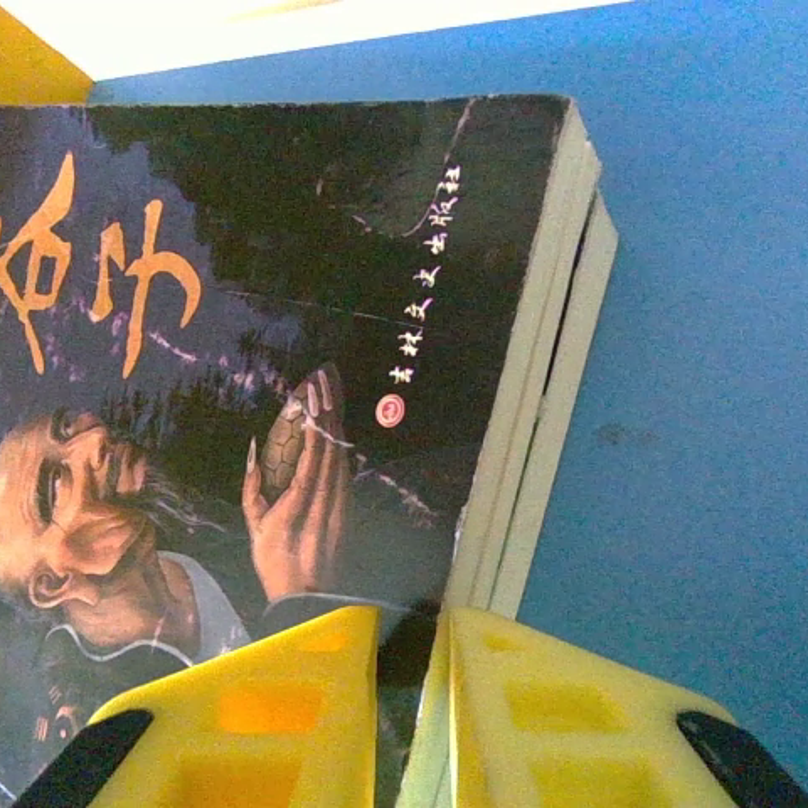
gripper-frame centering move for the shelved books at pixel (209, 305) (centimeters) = 3.8 left / 3.4 up
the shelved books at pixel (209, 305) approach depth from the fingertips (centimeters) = 4.8
